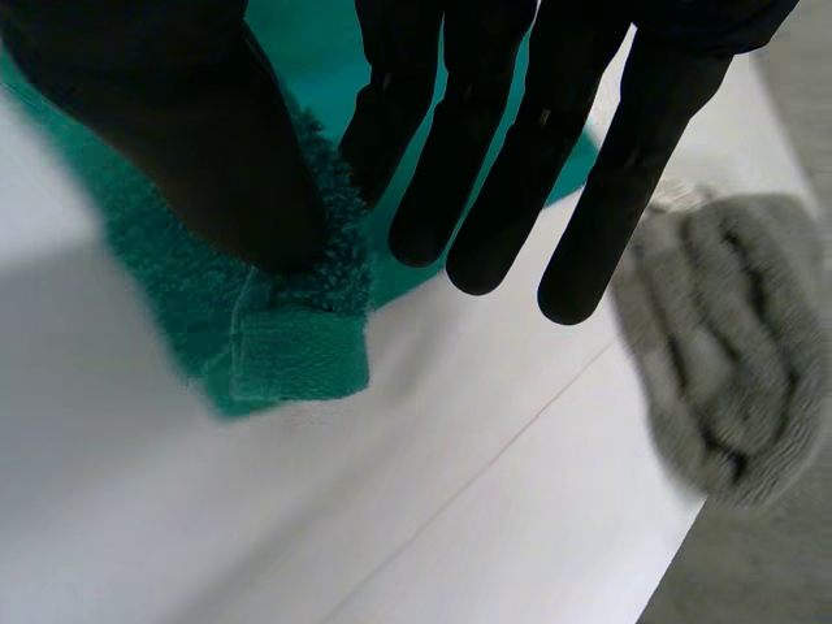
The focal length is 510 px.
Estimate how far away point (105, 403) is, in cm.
16.3
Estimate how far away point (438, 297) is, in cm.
24.3
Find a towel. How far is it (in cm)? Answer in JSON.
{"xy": [718, 280], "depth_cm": 27.9}
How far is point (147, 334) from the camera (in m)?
0.173
